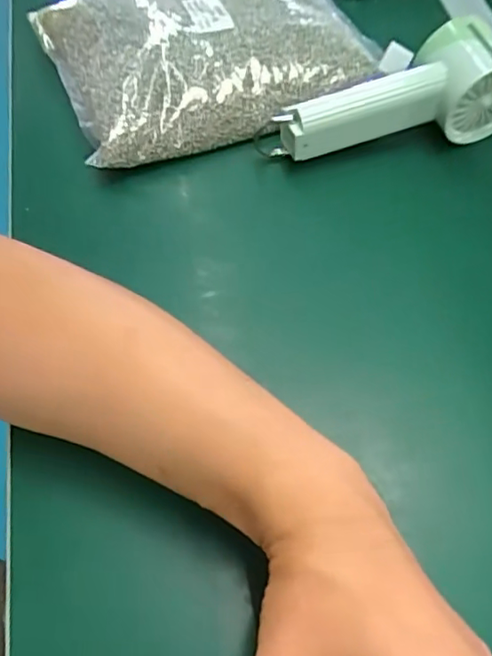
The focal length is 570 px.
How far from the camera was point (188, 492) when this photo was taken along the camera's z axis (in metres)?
0.260

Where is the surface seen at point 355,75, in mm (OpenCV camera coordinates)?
(83, -191, 466)

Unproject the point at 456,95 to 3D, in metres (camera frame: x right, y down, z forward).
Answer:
(0.147, -0.160, 0.426)

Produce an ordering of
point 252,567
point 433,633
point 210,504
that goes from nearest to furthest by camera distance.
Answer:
1. point 433,633
2. point 210,504
3. point 252,567

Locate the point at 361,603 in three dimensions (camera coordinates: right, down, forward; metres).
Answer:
(0.042, 0.100, 0.197)

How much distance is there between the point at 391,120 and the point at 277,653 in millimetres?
374

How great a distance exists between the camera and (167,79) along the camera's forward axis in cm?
44.5

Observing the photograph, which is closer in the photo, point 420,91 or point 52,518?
point 52,518

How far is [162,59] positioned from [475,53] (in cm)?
22.0

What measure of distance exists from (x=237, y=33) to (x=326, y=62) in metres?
0.070

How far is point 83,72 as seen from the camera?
0.461 meters

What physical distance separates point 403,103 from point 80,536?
0.366 metres

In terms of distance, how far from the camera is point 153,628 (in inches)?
11.33

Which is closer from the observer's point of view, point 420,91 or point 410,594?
point 410,594

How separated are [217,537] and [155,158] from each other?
0.927ft

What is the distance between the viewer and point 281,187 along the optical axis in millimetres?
460

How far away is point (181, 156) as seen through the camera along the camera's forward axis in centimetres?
44.9

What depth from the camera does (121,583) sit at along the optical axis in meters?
0.298

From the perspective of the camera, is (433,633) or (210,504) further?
(210,504)

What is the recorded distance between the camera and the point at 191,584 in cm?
29.1

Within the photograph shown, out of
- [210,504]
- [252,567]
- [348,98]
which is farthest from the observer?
[348,98]

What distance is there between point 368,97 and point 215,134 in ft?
0.371

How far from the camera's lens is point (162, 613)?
0.289 metres
